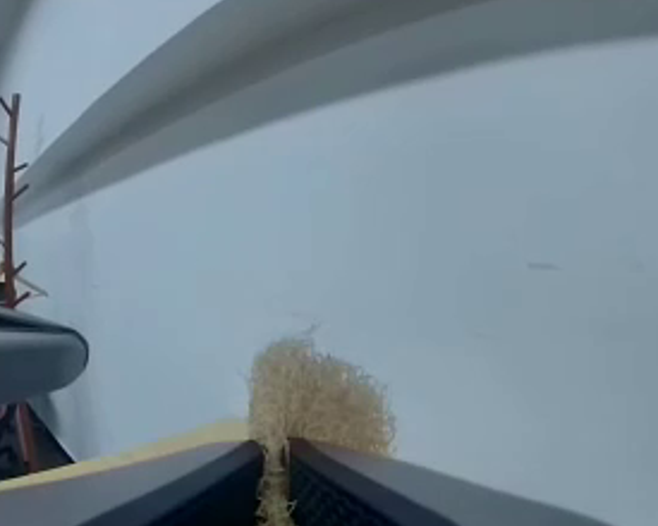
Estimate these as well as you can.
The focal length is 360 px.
| pixel <238, 254> depth estimate | 67.5 centimetres |
| pixel <22, 285> observed depth | 111.2 centimetres |
| closer: pixel <508, 163> or pixel <29, 180> | pixel <508, 163> |
| nearer to lens (pixel <558, 335> / pixel <137, 388>) | pixel <558, 335> |
| pixel <151, 419> distance to camera | 86.9 centimetres |
